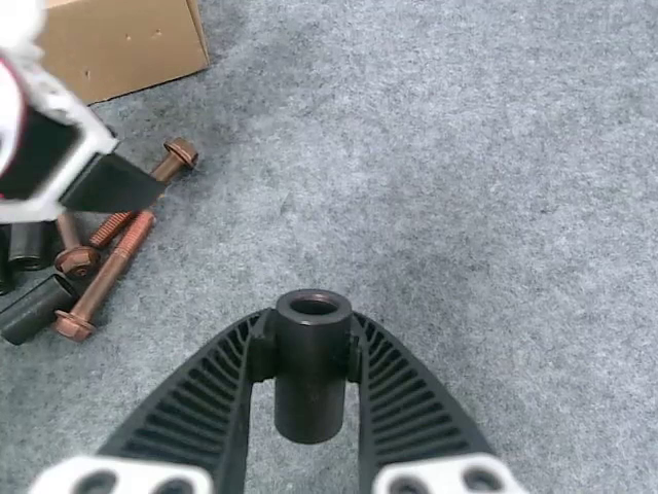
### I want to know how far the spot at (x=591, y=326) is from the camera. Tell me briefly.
The spot at (x=591, y=326) lies at roughly 23.9cm from the camera.

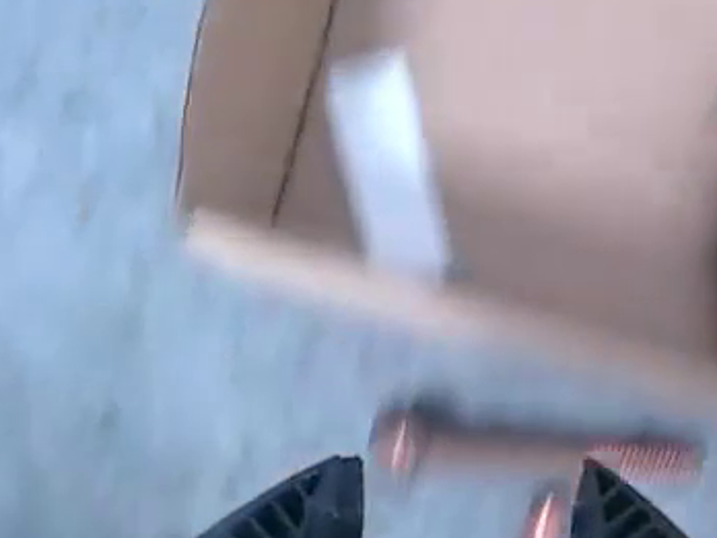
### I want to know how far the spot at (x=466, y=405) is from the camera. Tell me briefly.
The spot at (x=466, y=405) lies at roughly 21.4cm from the camera.

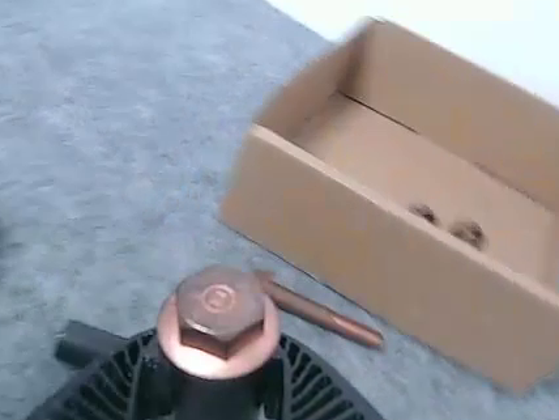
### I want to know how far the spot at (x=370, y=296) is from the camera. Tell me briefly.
The spot at (x=370, y=296) lies at roughly 30.9cm from the camera.

